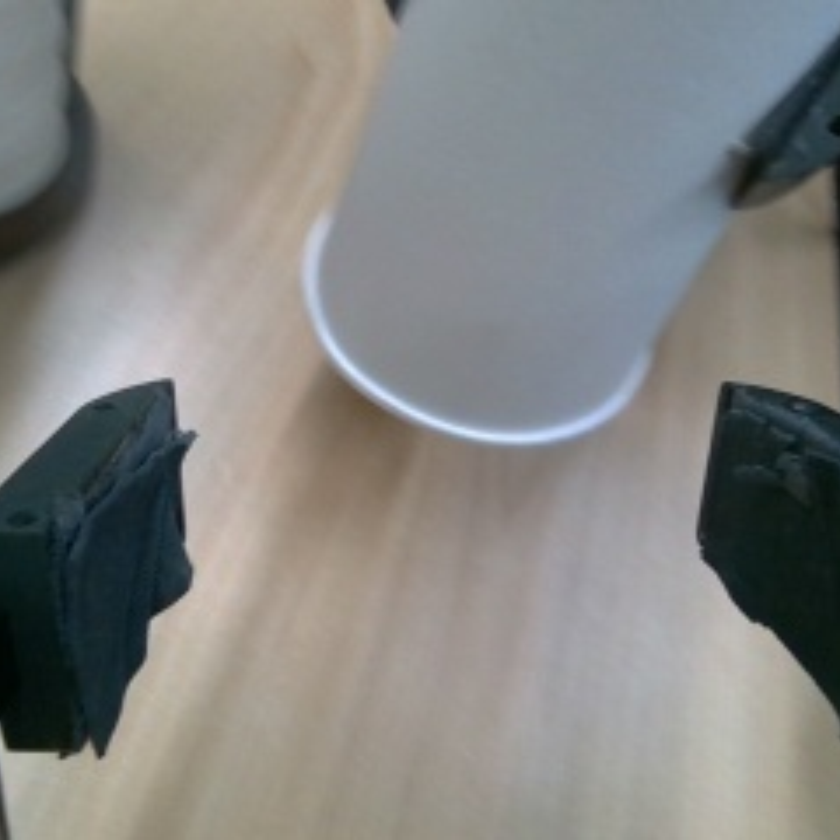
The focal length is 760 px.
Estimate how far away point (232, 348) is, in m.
0.221
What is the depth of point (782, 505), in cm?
8.2
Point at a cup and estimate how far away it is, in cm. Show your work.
Position in the image: (537, 211)
Opposite edges: (386, 63), (708, 255)
Span in the image = sqrt((708 - 386)^2 + (255 - 63)^2) = 375 px
True span: about 6.6 cm
Distance = focal length * true span / span in the image = 760 * 6.6 / 375 = 13.4 cm
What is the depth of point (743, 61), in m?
0.105
